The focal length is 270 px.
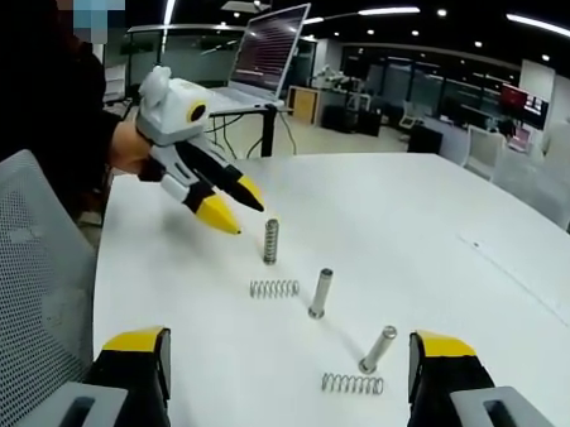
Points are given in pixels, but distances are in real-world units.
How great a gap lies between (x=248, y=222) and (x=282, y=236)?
59mm

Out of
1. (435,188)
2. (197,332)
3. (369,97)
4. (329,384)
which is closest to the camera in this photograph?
(329,384)

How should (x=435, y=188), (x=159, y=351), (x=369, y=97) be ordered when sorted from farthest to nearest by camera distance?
1. (x=369, y=97)
2. (x=435, y=188)
3. (x=159, y=351)

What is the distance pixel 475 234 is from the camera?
0.447 m

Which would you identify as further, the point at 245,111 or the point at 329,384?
the point at 245,111

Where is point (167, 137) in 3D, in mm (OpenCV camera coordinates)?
(-125, -82, 258)

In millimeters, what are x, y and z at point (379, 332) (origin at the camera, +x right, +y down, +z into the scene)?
(97, 122, 243)

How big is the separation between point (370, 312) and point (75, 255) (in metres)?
0.354

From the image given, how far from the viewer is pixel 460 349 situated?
105 mm

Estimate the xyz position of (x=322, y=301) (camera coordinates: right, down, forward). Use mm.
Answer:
(37, 85, 249)

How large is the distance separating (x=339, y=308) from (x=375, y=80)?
19.521 feet

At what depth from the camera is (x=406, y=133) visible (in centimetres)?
473.0

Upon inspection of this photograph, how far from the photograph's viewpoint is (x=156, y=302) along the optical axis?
24.7 centimetres

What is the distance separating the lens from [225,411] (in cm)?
16.1

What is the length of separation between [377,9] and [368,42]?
1334 millimetres

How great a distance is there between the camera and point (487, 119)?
148.59 inches

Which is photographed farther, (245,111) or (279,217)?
(245,111)

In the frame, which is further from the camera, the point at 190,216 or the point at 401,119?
the point at 401,119

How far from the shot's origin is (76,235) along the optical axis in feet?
0.876

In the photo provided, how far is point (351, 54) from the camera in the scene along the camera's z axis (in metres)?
5.113

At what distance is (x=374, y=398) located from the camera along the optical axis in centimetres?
17.8

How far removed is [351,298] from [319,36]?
20.595 ft

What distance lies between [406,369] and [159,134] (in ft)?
1.117
